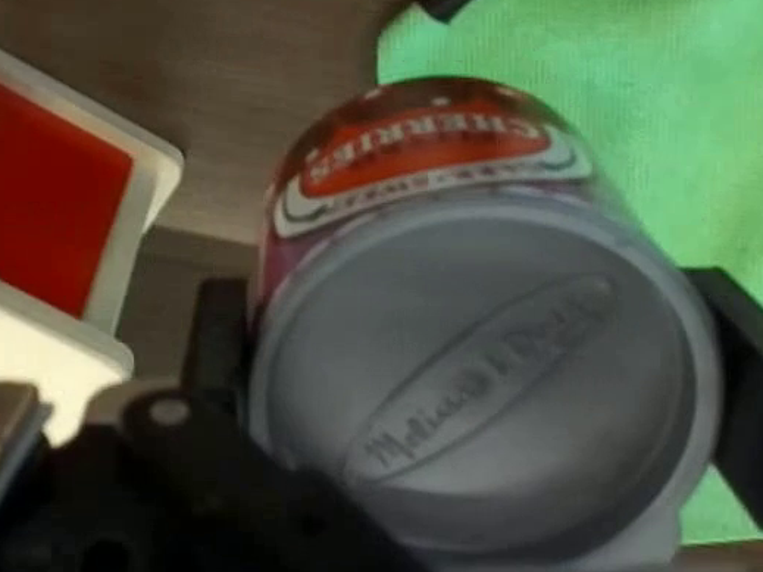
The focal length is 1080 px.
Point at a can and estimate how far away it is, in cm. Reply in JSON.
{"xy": [485, 347], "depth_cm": 15.0}
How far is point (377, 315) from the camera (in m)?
0.148
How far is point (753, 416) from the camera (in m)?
0.141
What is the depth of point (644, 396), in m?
0.151
